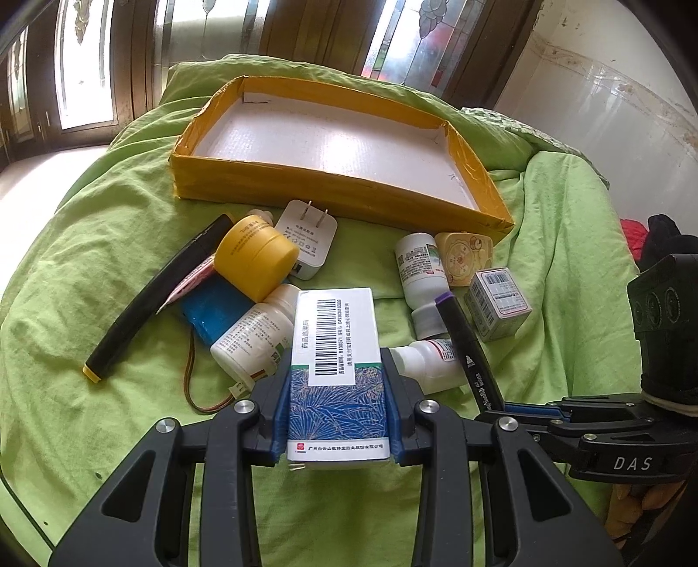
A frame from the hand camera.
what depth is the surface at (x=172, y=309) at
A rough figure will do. 14 cm
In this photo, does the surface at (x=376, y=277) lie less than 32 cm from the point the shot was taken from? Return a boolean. True
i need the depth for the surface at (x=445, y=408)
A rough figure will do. 7 cm
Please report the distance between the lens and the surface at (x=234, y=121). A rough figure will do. 26 cm
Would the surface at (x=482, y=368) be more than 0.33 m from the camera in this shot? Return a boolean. False
